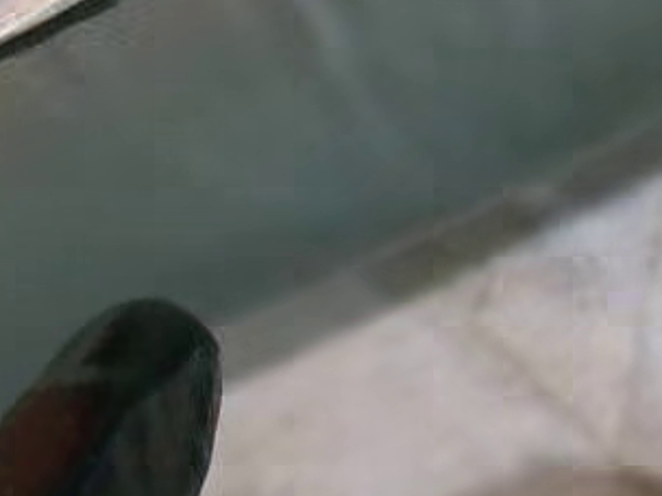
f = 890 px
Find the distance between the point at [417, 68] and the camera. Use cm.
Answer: The camera is 22.8cm from the point at [417, 68].
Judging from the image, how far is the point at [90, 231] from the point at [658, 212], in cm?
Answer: They're about 47.1cm apart.
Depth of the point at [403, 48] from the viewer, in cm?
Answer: It's roughly 22.5cm from the lens.
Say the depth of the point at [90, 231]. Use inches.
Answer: Roughly 9.5in.
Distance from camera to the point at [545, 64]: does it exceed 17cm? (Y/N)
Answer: Y
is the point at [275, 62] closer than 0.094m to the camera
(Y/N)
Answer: N
